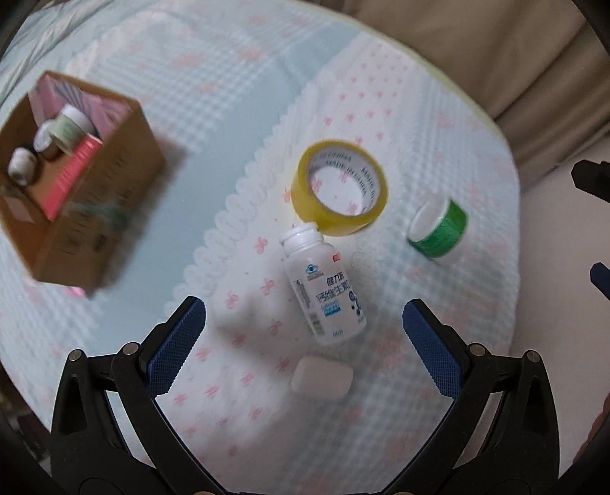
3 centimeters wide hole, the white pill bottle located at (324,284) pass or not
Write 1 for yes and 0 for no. 0
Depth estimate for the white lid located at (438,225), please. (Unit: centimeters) 20.2 centimeters
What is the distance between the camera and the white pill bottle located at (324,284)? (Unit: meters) 0.174 meters
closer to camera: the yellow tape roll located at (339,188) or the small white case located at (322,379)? The small white case
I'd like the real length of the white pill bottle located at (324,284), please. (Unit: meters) 0.102 meters
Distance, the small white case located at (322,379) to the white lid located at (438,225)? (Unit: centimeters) 18.0 centimeters
